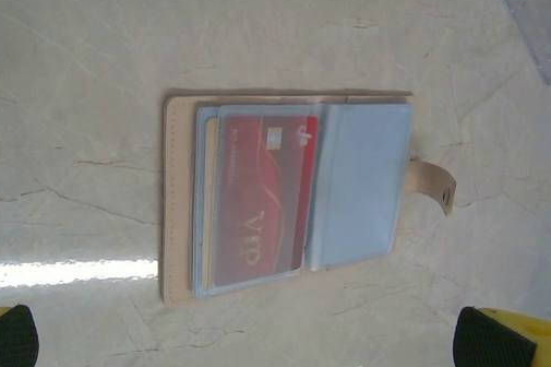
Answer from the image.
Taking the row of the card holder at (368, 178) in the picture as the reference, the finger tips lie below it.
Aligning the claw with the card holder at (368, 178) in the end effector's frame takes 2.9 in right and 1.6 in down.
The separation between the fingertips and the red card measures 5.0 in.
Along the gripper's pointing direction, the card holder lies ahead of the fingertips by 6.0 in.
